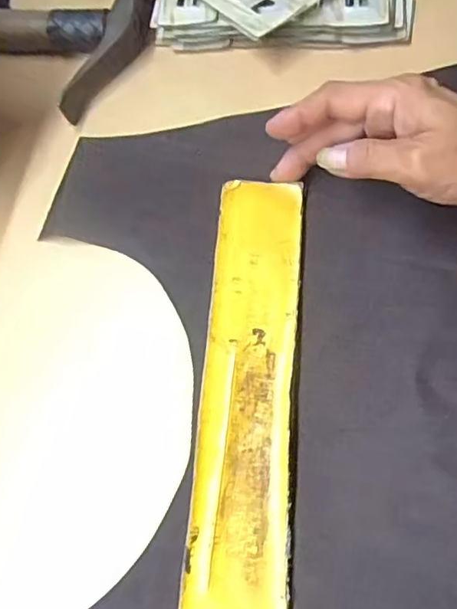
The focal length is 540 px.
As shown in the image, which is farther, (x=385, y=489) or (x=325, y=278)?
(x=325, y=278)

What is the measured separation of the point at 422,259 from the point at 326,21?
0.580 feet

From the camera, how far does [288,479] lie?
242 millimetres

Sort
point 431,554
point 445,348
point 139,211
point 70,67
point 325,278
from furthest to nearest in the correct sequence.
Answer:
1. point 70,67
2. point 139,211
3. point 325,278
4. point 445,348
5. point 431,554

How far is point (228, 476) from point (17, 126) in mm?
275

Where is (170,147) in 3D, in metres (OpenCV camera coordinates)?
(-0.035, -0.097, 0.351)

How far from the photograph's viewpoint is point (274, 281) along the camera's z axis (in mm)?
294

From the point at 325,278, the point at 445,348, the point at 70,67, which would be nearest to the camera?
the point at 445,348

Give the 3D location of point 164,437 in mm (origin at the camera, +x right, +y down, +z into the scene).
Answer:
(-32, 69, 277)

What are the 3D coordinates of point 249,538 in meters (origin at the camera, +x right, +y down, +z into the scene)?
(0.010, 0.106, 0.238)

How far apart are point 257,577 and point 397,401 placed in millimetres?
105

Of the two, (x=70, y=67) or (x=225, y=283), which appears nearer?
(x=225, y=283)

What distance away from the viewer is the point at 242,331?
0.930 feet

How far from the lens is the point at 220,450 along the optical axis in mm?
258

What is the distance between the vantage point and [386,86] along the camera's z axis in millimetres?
263

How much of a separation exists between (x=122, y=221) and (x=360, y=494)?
20.4 centimetres

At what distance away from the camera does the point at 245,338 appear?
0.924 ft

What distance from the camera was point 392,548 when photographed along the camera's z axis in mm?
228

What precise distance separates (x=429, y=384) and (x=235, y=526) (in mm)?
115

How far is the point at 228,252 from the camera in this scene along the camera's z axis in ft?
1.00

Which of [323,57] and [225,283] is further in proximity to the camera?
[323,57]

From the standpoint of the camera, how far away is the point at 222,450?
0.26 meters

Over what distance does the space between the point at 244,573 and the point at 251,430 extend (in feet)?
0.21
